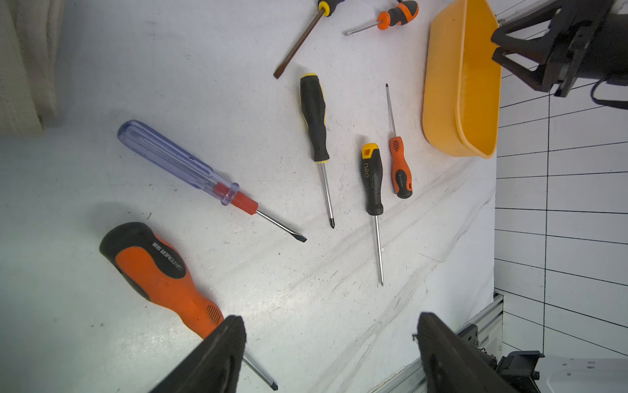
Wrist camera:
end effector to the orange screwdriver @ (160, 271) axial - 0.046 m
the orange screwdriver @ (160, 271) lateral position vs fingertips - Left: 0.107 m
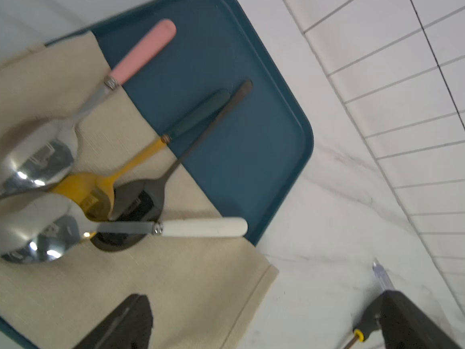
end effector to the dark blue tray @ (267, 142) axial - 0.249 m
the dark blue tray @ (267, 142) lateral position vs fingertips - Right: 0.017 m
